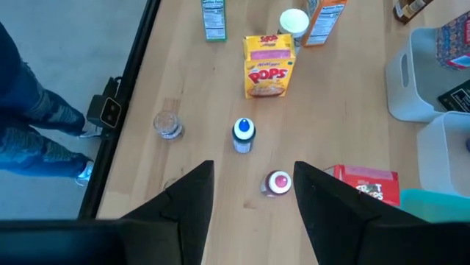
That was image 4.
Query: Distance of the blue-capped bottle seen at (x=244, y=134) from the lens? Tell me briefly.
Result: It's about 0.323 meters away.
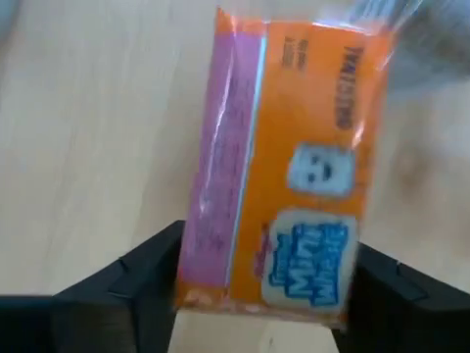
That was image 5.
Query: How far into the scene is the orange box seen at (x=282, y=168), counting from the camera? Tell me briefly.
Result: Its depth is about 0.067 meters.
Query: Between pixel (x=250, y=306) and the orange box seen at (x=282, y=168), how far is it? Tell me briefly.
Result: Roughly 0.031 meters in a straight line.
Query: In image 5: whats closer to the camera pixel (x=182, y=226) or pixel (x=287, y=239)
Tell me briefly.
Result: Pixel (x=287, y=239) is in front.
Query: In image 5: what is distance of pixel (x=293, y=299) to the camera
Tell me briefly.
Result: About 0.070 meters from the camera.
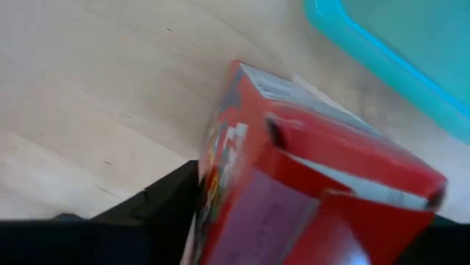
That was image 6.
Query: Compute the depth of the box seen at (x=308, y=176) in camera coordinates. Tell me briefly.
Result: The camera is 0.049 meters from the box seen at (x=308, y=176).
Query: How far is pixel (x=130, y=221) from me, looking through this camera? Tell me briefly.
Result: The depth is 0.057 meters.
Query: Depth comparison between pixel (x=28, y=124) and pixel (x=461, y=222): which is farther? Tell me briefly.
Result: Farther: pixel (x=461, y=222)
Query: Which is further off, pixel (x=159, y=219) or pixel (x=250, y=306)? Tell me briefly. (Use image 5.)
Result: It's pixel (x=159, y=219).
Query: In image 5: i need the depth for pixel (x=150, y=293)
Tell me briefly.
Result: Maybe 0.066 meters.
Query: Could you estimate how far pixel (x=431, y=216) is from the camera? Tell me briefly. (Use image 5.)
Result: Roughly 0.205 meters from the viewpoint.
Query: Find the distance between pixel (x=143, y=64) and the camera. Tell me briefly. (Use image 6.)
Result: About 0.153 meters from the camera.
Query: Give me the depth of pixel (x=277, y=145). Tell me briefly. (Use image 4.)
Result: I'd estimate 0.414 meters.
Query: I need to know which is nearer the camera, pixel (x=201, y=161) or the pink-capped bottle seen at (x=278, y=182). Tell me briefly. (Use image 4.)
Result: It looks like the pink-capped bottle seen at (x=278, y=182) is nearer.
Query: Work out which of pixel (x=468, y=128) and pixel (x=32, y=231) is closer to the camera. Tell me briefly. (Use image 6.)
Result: That's pixel (x=32, y=231).
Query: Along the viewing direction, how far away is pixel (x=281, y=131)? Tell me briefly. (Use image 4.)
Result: Around 0.421 meters.
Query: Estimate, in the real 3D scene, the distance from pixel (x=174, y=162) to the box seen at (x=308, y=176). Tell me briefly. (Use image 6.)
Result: ~0.143 meters
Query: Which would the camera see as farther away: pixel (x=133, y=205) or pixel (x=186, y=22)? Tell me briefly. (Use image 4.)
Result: pixel (x=186, y=22)
